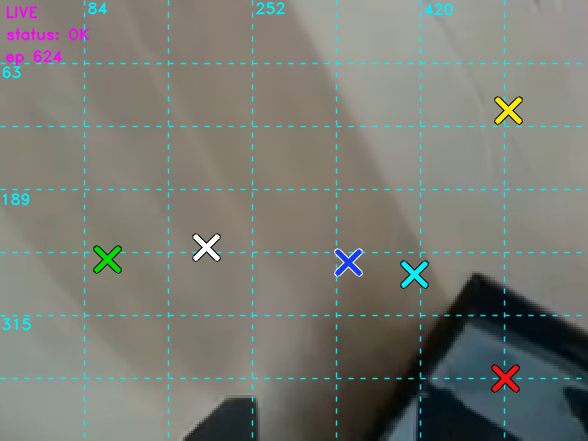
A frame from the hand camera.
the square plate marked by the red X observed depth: 11.6 centimetres.
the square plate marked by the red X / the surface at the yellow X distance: 3.8 centimetres.
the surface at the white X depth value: 10.9 centimetres.
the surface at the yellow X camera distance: 10.9 centimetres.
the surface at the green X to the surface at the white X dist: 1.3 centimetres.
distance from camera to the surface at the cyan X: 11.4 centimetres.
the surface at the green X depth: 10.8 centimetres.
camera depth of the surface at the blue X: 11.2 centimetres.
